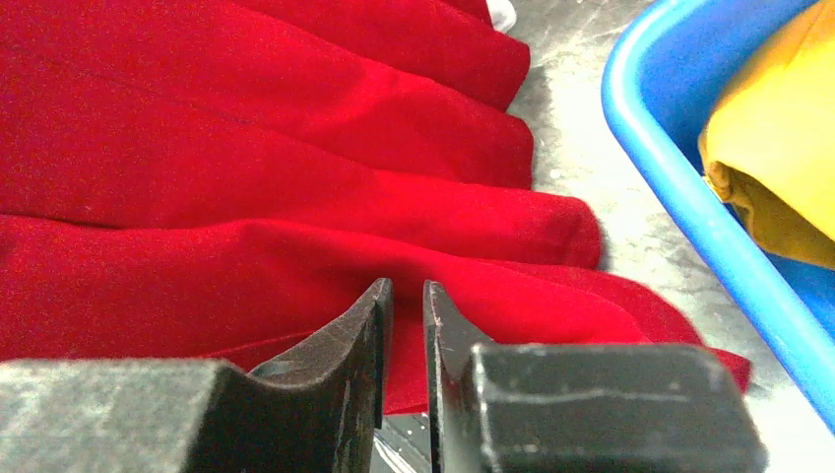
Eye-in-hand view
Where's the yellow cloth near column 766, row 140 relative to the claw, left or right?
right
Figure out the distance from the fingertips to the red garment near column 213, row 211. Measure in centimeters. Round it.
10 cm
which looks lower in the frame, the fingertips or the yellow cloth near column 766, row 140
the fingertips
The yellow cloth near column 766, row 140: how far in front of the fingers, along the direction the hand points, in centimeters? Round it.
8 cm
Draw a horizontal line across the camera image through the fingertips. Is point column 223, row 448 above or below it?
below
